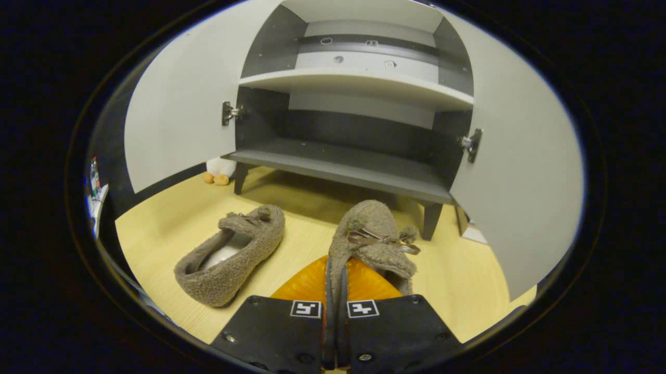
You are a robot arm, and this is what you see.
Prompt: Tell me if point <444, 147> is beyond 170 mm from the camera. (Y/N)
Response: Y.

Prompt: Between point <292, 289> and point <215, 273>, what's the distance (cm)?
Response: 9.3 cm.

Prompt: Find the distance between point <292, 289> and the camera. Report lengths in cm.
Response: 8.5 cm.

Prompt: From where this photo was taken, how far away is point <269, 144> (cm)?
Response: 41.3 cm.

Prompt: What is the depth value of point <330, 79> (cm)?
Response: 23.9 cm.

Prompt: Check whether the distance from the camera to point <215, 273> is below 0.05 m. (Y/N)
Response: N.

